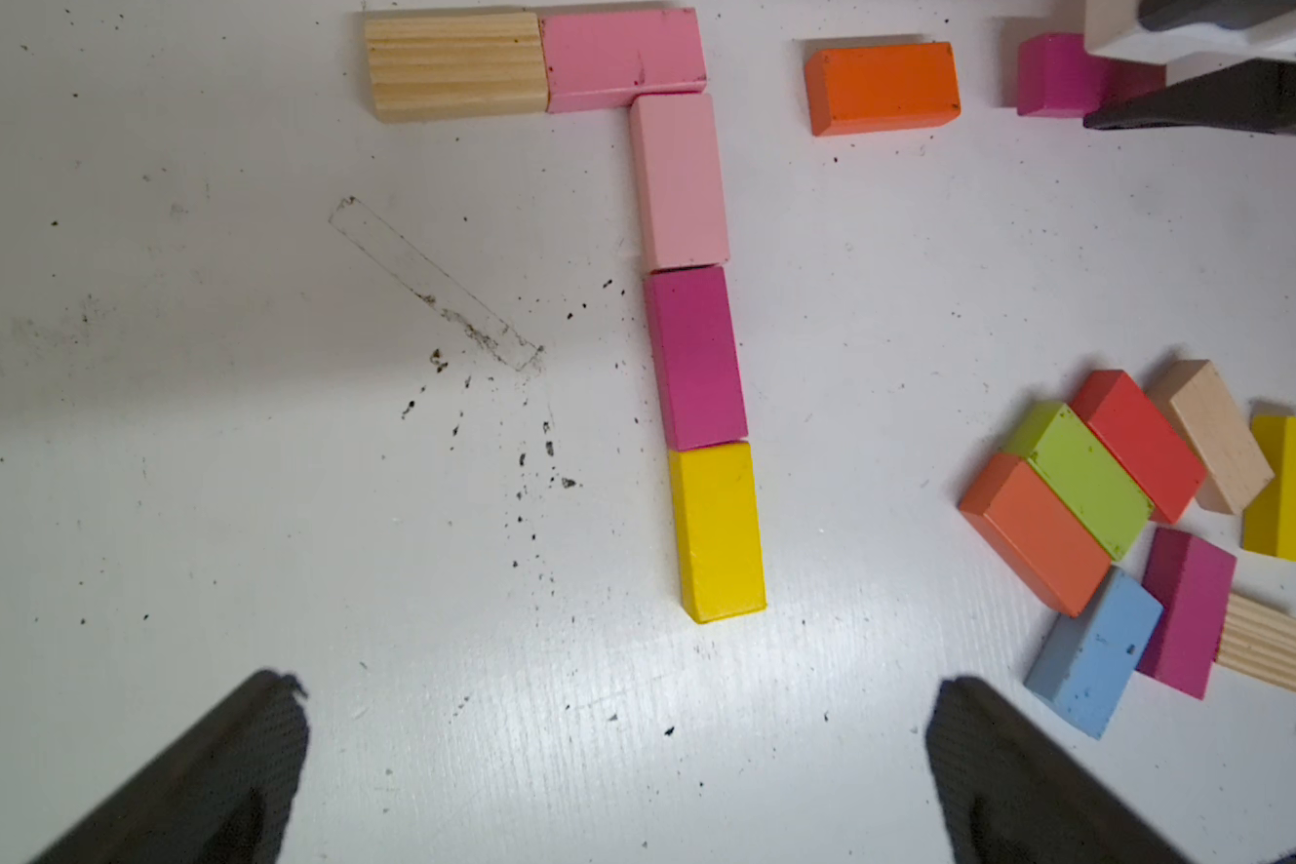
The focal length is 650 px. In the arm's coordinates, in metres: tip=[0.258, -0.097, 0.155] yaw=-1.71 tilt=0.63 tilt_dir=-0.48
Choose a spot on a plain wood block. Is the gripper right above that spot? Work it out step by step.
Plain wood block: at (451, 64)
Spot straight below the gripper: (526, 536)
Error right in the picture ≈ -0.030 m
Error up in the picture ≈ 0.154 m
Picture right, in the arm's axes = (cos(yaw), sin(yaw)) = (cos(-1.71), sin(-1.71)) = (-0.139, -0.990)
Picture up, in the arm's axes = (-sin(yaw), cos(yaw)) = (0.990, -0.139)
Move = error right × picture right + error up × picture up = -0.030 × (-0.139, -0.990) + 0.154 × (0.990, -0.139) = (0.157, 0.008) m
New position = tip + move = (0.258, -0.097) + (0.157, 0.008) = (0.415, -0.089) m
Length of the move = √(0.157² + 0.008²) = 0.157 m
Lined up (within 0.02 m)? 0.157 ≥ 0.02, so no
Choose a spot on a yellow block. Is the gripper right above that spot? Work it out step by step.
Yellow block: at (712, 475)
Spot straight below the gripper: (526, 536)
Error right in the picture ≈ 0.066 m
Error up in the picture ≈ 0.020 m
Picture right, in the arm's axes = (cos(yaw), sin(yaw)) = (cos(-1.71), sin(-1.71)) = (-0.139, -0.990)
Picture up, in the arm's axes = (-sin(yaw), cos(yaw)) = (0.990, -0.139)
Move = error right × picture right + error up × picture up = 0.066 × (-0.139, -0.990) + 0.020 × (0.990, -0.139) = (0.011, -0.068) m
New position = tip + move = (0.258, -0.097) + (0.011, -0.068) = (0.269, -0.165) m
Length of the move = √(0.011² + (-0.068)²) = 0.069 m
Lined up (within 0.02 m)? 0.069 ≥ 0.02, so no
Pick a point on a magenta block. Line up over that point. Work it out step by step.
Magenta block: at (1193, 569)
Spot straight below the gripper: (526, 536)
Error right in the picture ≈ 0.280 m
Error up in the picture ≈ -0.021 m
Picture right, in the arm's axes = (cos(yaw), sin(yaw)) = (cos(-1.71), sin(-1.71)) = (-0.139, -0.990)
Picture up, in the arm's axes = (-sin(yaw), cos(yaw)) = (0.990, -0.139)
Move = error right × picture right + error up × picture up = 0.280 × (-0.139, -0.990) + (-0.021) × (0.990, -0.139) = (-0.060, -0.274) m
New position = tip + move = (0.258, -0.097) + (-0.060, -0.274) = (0.198, -0.371) m
Length of the move = √((-0.060)² + (-0.274)²) = 0.280 m
Lined up before moving (within 0.02 m)? 0.280 ≥ 0.02, so no
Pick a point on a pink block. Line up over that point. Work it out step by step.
Pink block: at (620, 57)
Spot straight below the gripper: (526, 536)
Error right in the picture ≈ 0.031 m
Error up in the picture ≈ 0.163 m
Picture right, in the arm's axes = (cos(yaw), sin(yaw)) = (cos(-1.71), sin(-1.71)) = (-0.139, -0.990)
Picture up, in the arm's axes = (-sin(yaw), cos(yaw)) = (0.990, -0.139)
Move = error right × picture right + error up × picture up = 0.031 × (-0.139, -0.990) + 0.163 × (0.990, -0.139) = (0.157, -0.053) m
New position = tip + move = (0.258, -0.097) + (0.157, -0.053) = (0.415, -0.150) m
Length of the move = √(0.157² + (-0.053)²) = 0.166 m
Lined up before moving (within 0.02 m)? 0.166 ≥ 0.02, so no
